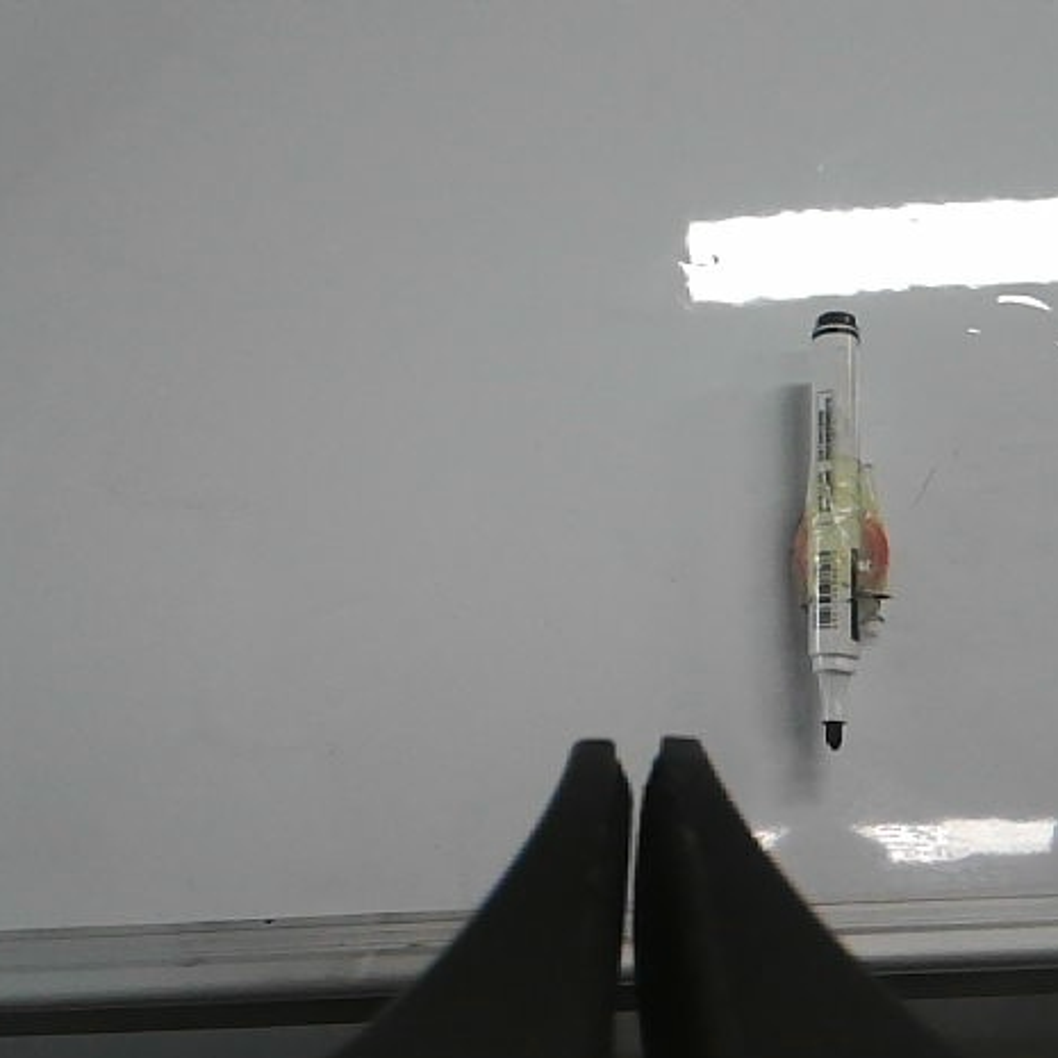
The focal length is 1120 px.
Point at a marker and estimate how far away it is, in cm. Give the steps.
Location: (840, 556)
Opposite edges: (840, 312), (840, 742)
Apparent span = 742 - 312 = 430 px
Real span ≈ 13.5 cm
Distance from the camera = focal length * real span / apparent span = 1120 * 13.5 / 430 = 35.2 cm
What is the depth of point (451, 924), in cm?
31.4
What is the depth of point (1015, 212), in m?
0.402
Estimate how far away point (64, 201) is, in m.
0.393
